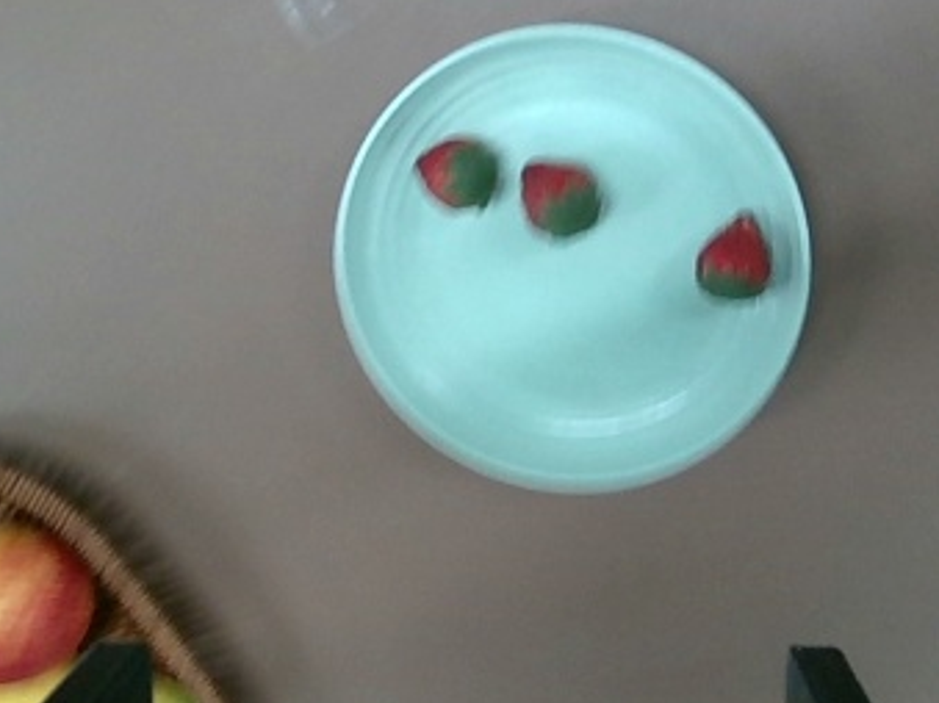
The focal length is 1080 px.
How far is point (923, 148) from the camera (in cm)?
43.6
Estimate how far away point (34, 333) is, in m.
0.514
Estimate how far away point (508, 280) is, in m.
0.472
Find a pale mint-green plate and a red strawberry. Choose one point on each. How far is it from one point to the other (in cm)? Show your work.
Pale mint-green plate: pixel (571, 363), depth ≈ 47.7 cm
Red strawberry: pixel (738, 258), depth ≈ 43.1 cm
Gap across the image ≈ 8.0 cm
Depth gap = 47.7 − 43.1 = 4.6 cm
Total distance = √(gap across the image² + depth gap²) = √(8.0² + 4.6²) = 9.2 cm
